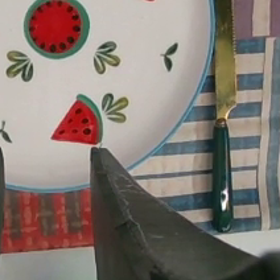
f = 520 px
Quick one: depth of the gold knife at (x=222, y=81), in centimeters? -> About 36.8 cm.
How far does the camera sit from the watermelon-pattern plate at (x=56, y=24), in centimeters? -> Roughly 32.1 cm from the viewpoint.
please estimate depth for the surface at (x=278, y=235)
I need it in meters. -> It's about 0.429 m away.
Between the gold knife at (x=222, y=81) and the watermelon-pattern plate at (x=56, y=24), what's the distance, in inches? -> Best guess: 4.9 in.
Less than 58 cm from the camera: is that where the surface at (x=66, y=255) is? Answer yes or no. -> Yes.
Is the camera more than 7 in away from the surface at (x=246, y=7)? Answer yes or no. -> Yes.
